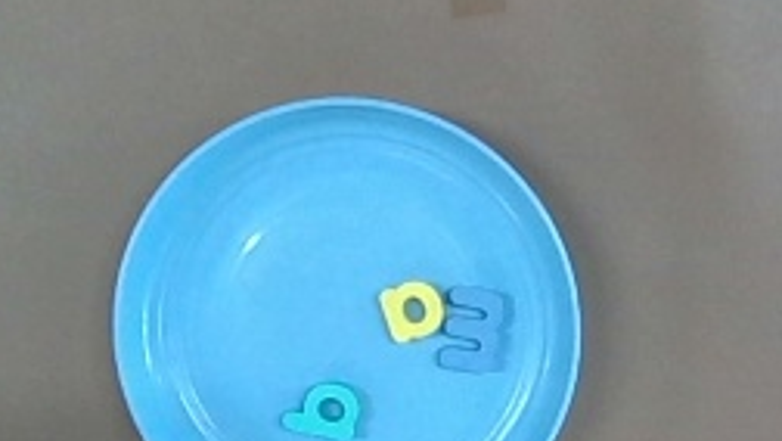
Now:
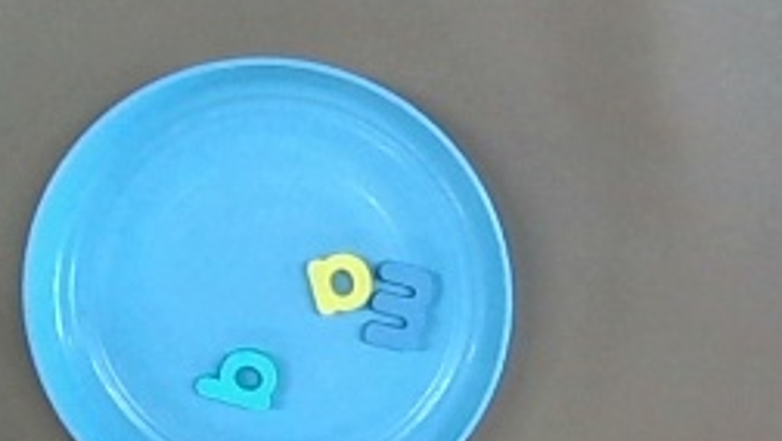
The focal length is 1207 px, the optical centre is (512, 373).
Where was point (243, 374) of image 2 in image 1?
[326, 406]
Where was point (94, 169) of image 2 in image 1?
[172, 220]
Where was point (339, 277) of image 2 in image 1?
[411, 305]
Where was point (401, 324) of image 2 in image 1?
[475, 347]
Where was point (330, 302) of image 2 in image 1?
[404, 330]
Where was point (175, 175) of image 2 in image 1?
[248, 220]
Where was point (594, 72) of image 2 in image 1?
[646, 83]
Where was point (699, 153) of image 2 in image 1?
[760, 153]
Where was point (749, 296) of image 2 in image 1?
out of view
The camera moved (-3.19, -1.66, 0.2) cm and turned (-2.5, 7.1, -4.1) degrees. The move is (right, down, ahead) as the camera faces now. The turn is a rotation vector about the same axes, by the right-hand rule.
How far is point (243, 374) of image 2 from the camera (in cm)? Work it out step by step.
Match in image 1: (326, 406)
Lens distortion: small
Without the rotation = (326, 406) rotated by (2.5, -7.1, 4.1) degrees = (169, 334)
Disparity in x = 169 - 243 = -74 px
Pixels from centre = 169 - 512 = -343 px
Depth = (focal length * move right - pixels from centre * move ahead) / disparity = (1207 * (-3.19) - (-343) * 0.2) / (-74) = (-3850.33 - (-68.6)) / (-74) = -3781.73 / (-74) = 51.1 cm
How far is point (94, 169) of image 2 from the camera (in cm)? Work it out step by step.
Match in image 1: (172, 220)
Lens distortion: small
Without the rotation = (172, 220) rotated by (2.5, -7.1, 4.1) degrees = (15, 127)
Disparity in x = 15 - 94 = -79 px
Pixels from centre = 15 - 512 = -497 px
Depth = (focal length * move right - pixels from centre * move ahead) / disparity = (1207 * (-3.19) - (-497) * 0.2) / (-79) = (-3850.33 - (-99.4)) / (-79) = -3750.93 / (-79) = 47.5 cm
